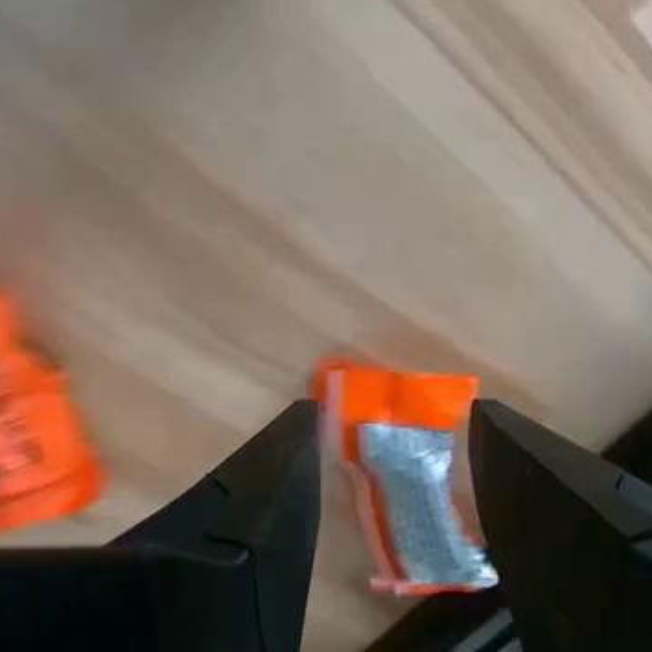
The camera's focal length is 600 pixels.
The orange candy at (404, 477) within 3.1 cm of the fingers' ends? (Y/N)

N

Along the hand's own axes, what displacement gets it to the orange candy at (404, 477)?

0.3 cm to the right, 3.1 cm down and 2.7 cm forward

